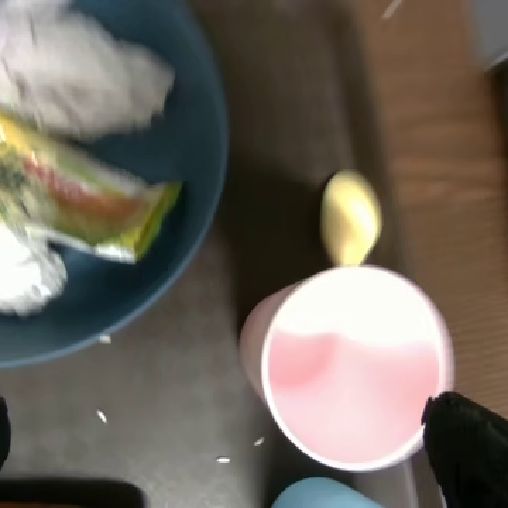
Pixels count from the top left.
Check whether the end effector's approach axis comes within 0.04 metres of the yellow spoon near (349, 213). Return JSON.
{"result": false}
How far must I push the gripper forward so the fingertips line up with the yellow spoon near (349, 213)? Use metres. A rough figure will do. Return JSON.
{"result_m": 0.18}
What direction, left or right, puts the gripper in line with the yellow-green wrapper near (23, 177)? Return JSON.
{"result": "left"}
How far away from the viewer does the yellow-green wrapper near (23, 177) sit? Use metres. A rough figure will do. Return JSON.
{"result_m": 0.22}
